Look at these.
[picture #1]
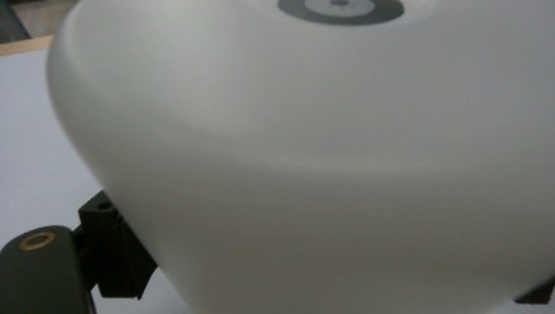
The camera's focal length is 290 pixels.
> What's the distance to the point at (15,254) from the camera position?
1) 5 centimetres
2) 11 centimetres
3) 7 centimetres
1) 5 centimetres
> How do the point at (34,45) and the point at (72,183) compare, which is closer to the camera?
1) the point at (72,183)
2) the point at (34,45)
1) the point at (72,183)
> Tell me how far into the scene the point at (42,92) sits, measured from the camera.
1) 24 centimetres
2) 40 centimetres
1) 24 centimetres
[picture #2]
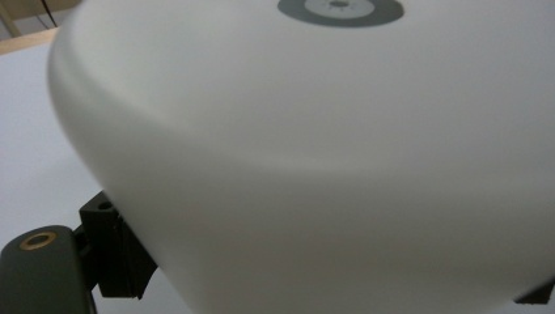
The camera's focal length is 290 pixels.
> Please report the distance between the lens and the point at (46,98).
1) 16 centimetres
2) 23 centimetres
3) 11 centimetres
2) 23 centimetres
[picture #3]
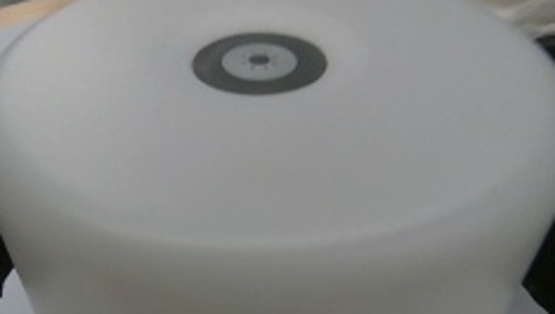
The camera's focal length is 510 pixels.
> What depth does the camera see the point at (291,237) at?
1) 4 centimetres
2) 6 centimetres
1) 4 centimetres
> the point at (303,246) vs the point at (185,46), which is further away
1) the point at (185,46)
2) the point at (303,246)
1) the point at (185,46)
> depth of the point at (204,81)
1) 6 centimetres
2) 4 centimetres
1) 6 centimetres
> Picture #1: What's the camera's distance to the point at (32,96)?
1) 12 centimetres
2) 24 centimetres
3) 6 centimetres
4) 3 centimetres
2) 24 centimetres
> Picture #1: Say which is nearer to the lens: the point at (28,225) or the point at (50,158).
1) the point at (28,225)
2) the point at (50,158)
1) the point at (28,225)
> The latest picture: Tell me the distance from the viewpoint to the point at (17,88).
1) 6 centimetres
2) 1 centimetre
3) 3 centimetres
1) 6 centimetres
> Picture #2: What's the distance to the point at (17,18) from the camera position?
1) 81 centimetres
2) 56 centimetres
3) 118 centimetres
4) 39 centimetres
3) 118 centimetres
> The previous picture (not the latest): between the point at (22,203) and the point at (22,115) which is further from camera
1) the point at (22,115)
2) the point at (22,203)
1) the point at (22,115)
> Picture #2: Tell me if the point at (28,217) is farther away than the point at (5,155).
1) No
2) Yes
1) No
